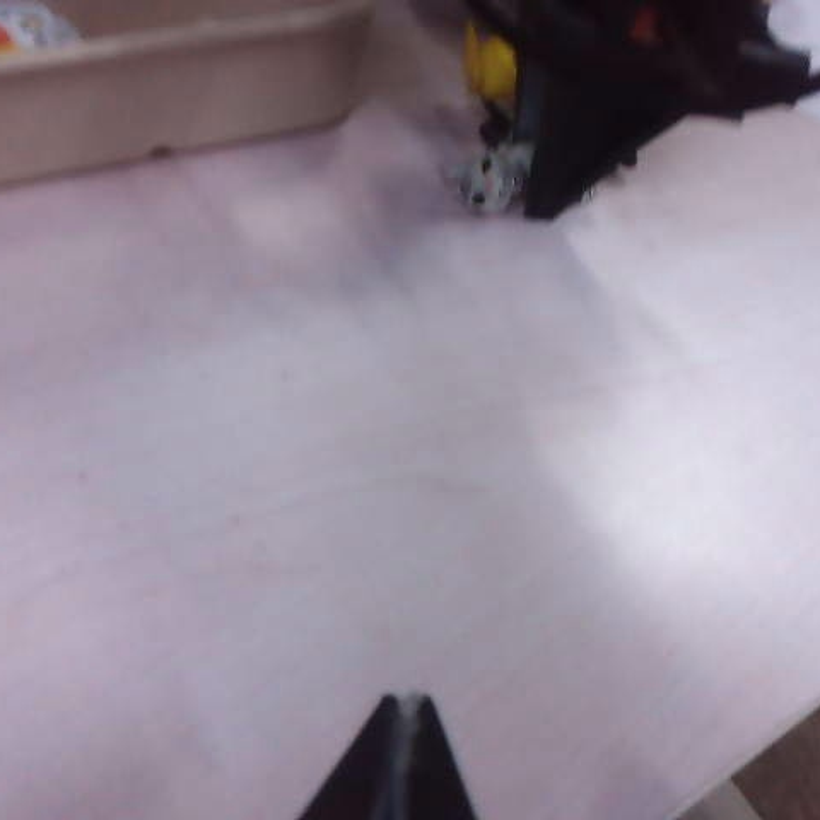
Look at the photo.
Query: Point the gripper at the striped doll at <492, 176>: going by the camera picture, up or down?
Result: up
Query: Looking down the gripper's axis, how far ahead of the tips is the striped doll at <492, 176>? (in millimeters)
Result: 189 millimeters
